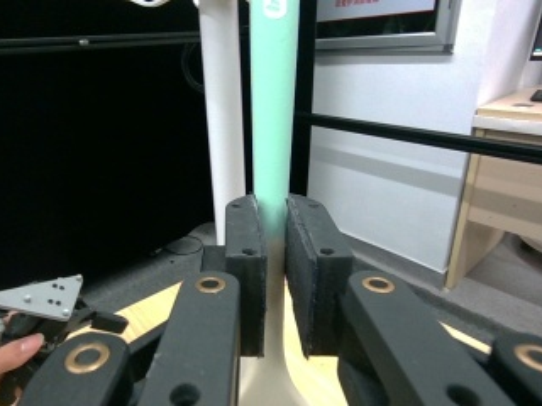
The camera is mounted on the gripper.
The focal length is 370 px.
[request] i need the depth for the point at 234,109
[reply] 0.19 m
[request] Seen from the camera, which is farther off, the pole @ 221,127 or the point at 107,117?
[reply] the point at 107,117
